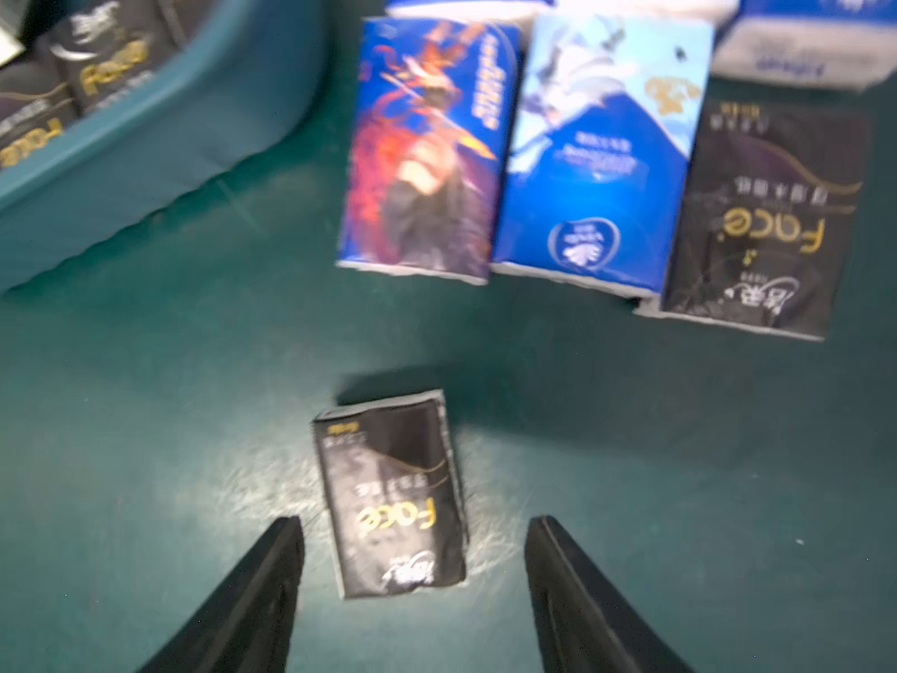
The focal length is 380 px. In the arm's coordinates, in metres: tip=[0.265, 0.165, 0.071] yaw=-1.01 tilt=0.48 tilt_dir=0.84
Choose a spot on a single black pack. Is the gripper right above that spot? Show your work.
Single black pack: pixel (394, 495)
Where the gripper would land: (414, 485)
Offset right in the picture: about -0.007 m
Offset up in the picture: about -0.004 m
Picture right, in the arm's axes = (cos(yaw), sin(yaw)) = (cos(-1.01), sin(-1.01)) = (0.532, -0.847)
Picture up, in the arm's axes = (-sin(yaw), cos(yaw)) = (0.847, 0.532)
Move = offset right * picture right + offset up * picture up = -0.007 * (0.532, -0.847) + (-0.004) * (0.847, 0.532) = (-0.007, 0.004) m
Target = tip + move = (0.265, 0.165) + (-0.007, 0.004) = (0.258, 0.169) m
Distance to move = sqrt((-0.007)^2 + 0.004^2) = 0.008 m
Lined up (within 0.02 m)? 0.008 < 0.02, so yes
